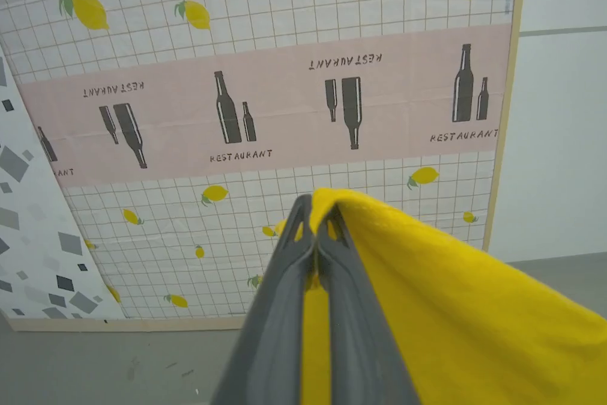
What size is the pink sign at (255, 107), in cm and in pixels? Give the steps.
Physical size ≈ 122.8 cm
Opposite edges: (36, 127), (503, 86)
Size in pixels = √((503 - 36)² + (127 - 86)²) = 469 px
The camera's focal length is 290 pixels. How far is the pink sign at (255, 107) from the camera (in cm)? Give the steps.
Depth = focal length × physical size / size in pixels = 290 × 122.8 / 469 = 75.9 cm
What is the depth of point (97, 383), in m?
0.932
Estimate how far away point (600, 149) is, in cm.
92.8
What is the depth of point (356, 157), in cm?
78.7
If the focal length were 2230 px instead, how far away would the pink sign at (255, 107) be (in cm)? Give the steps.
Depth = focal length × physical size / size in pixels = 2230 × 122.8 / 469 = 583.9 cm
